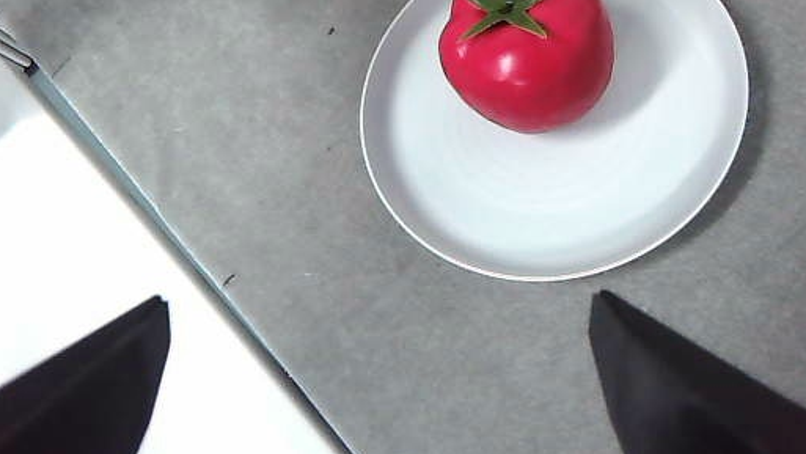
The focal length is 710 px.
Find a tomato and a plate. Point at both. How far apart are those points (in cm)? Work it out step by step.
Tomato: pixel (527, 54), depth ≈ 30.3 cm
Plate: pixel (572, 201), depth ≈ 33.7 cm
Difference in the image plane ≈ 7.2 cm
Depth difference = 33.7 - 30.3 = 3.4 cm
Total distance = √(difference in the image plane² + depth difference²) = √(7.2² + 3.4²) = 8.0 cm
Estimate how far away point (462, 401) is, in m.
0.33
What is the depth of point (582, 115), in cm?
32.8
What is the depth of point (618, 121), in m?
0.34
